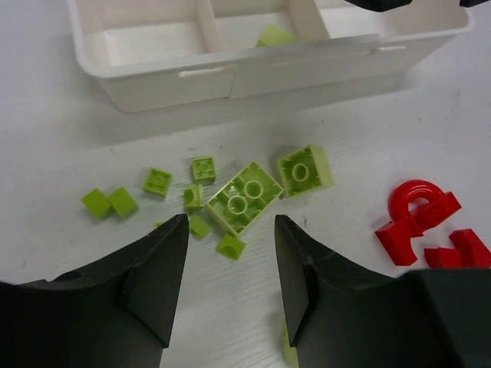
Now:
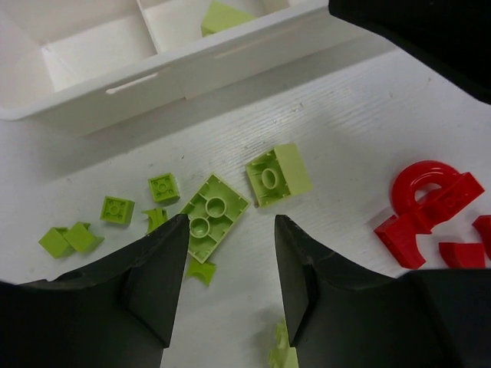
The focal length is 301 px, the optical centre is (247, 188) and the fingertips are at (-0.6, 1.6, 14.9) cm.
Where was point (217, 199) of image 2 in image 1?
[255, 183]
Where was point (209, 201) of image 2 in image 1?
[247, 183]
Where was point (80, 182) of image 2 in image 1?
[123, 153]
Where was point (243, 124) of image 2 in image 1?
[274, 129]
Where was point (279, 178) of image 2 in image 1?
[310, 172]
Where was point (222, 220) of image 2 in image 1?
[256, 202]
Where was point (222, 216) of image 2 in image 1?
[258, 198]
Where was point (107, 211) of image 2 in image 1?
[149, 182]
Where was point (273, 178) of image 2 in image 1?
[304, 172]
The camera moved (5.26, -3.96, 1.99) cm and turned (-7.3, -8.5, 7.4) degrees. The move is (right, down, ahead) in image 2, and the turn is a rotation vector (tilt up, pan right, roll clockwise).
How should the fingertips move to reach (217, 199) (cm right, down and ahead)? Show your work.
Match in image 1: (255, 183)
Lens distortion: small
Without the rotation = (255, 183) rotated by (7.3, 8.5, -7.4) degrees = (297, 140)
Shift in x = 297 - 217 = 80 px
Pixels from centre = 297 - 247 = 50 px
Depth = (focal length · move right - pixels from centre · move ahead) / shift = (301 · 5.26 - 50 · 1.99) / 80 = (1583.26 - 99.5) / 80 = 1483.76 / 80 = 18.5 cm
Right of the camera = (x - centre x) · depth / focal length = (217 - 247) · 18.5 / 301 = -1.8 cm
Down from the camera = (y - centre y) · depth / focal length = (199 - 188) · 18.5 / 301 = 0.7 cm
Offset = (right, down, depth) - fingertips = (-1.8, 0.7, 18.5) - (-0.6, 1.6, 14.9) = (-1.2, -0.9, 3.6) cm
Would closing now pinch that exact spot? no
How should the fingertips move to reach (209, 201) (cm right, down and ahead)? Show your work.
Match in image 1: (247, 183)
Lens distortion: small
Without the rotation = (247, 183) rotated by (7.3, 8.5, -7.4) degrees = (289, 141)
Shift in x = 289 - 209 = 80 px
Pixels from centre = 289 - 247 = 42 px
Depth = (focal length · move right - pixels from centre · move ahead) / shift = (301 · 5.26 - 42 · 1.99) / 80 = (1583.26 - 83.58) / 80 = 1499.68 / 80 = 18.7 cm
Right of the camera = (x - centre x) · depth / focal length = (209 - 247) · 18.7 / 301 = -2.4 cm
Down from the camera = (y - centre y) · depth / focal length = (201 - 188) · 18.7 / 301 = 0.8 cm
Offset = (right, down, depth) - fingertips = (-2.4, 0.8, 18.7) - (-0.6, 1.6, 14.9) = (-1.8, -0.8, 3.8) cm
Would closing now pinch that exact spot? no
